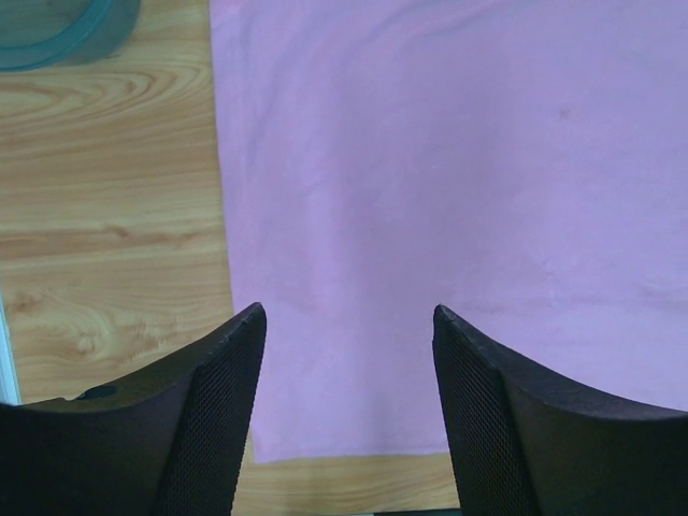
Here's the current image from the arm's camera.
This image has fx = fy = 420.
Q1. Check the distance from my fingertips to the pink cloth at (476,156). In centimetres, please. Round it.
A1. roughly 22 centimetres

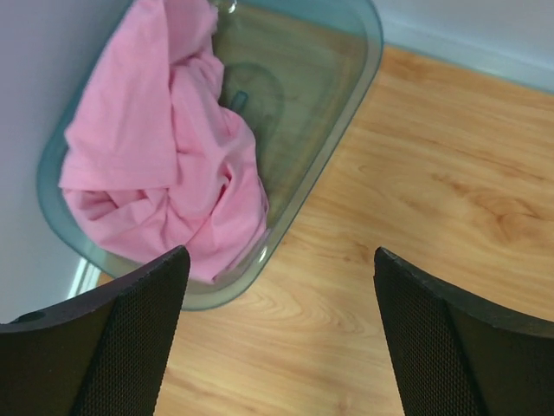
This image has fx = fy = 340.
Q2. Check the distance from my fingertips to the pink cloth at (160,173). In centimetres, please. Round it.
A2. roughly 23 centimetres

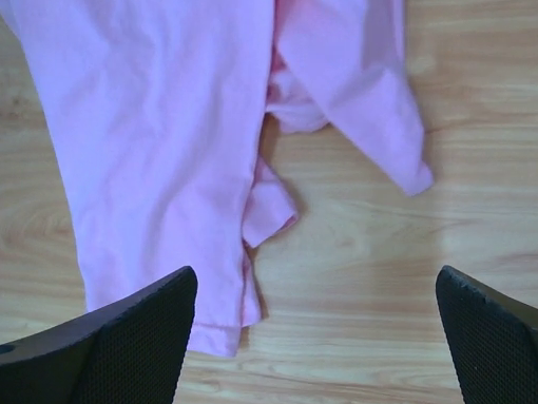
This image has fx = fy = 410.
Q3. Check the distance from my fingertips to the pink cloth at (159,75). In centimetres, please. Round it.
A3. roughly 20 centimetres

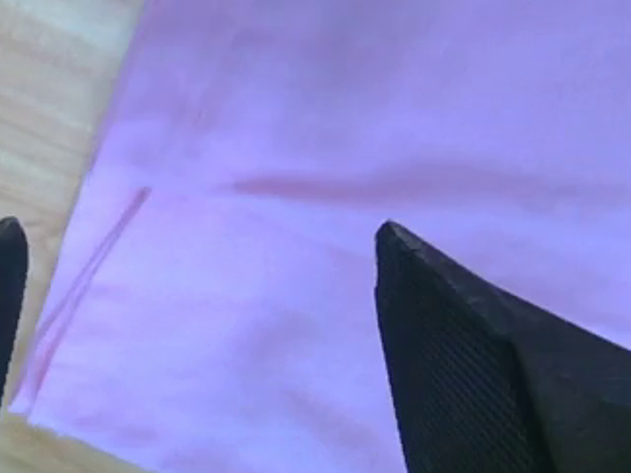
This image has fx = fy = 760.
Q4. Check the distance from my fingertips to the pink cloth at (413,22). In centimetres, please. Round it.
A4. roughly 9 centimetres

